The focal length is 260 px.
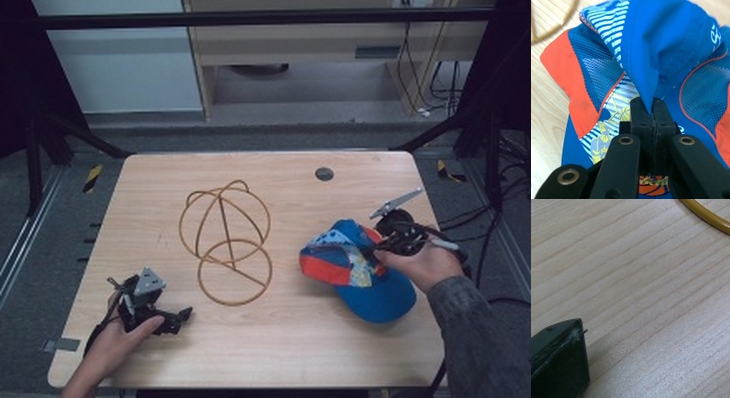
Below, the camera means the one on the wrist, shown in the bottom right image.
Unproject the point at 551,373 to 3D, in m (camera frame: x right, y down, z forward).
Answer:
(-0.020, 0.020, 0.073)

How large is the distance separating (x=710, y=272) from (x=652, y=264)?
0.096 ft

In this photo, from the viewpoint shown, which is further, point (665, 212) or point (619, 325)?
point (665, 212)

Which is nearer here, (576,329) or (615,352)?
(576,329)

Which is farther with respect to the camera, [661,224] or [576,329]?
[661,224]

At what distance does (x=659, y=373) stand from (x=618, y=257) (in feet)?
0.212

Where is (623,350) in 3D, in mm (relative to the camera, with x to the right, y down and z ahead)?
(-3, 22, 112)

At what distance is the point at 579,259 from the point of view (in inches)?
5.55

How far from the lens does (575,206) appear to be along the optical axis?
0.161m

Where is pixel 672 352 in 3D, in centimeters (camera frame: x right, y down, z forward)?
(1.8, 2.3, 10.7)

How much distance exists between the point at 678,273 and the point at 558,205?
8.5 cm

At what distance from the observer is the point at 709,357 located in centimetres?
10.2

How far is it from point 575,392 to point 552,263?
7.8cm

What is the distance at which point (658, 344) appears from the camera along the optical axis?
11.0 centimetres

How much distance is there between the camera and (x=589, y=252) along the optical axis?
0.142 m

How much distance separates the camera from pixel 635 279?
0.129 metres

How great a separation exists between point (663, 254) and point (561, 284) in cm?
5.3

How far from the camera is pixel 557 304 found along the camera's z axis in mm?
130

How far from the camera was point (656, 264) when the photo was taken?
0.429ft

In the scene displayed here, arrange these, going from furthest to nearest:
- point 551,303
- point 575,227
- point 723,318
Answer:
point 575,227 > point 551,303 > point 723,318

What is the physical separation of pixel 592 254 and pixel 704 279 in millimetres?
60

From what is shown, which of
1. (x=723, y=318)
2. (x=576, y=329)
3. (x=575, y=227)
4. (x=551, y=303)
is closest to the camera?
(x=576, y=329)

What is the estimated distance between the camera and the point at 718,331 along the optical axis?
0.351 feet
